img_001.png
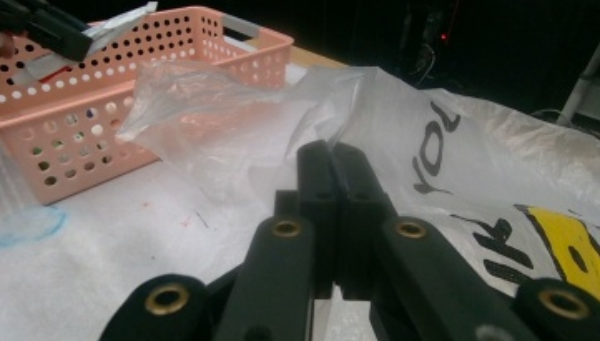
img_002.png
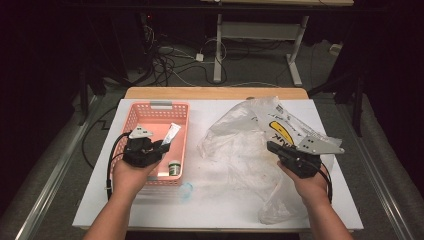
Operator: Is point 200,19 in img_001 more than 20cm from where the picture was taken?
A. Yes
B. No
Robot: A. Yes
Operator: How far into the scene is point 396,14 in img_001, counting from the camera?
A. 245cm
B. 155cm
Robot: B. 155cm
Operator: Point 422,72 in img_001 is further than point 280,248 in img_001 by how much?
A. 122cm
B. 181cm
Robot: B. 181cm
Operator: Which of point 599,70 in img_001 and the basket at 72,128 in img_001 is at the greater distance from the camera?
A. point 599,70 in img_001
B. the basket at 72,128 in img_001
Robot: A. point 599,70 in img_001
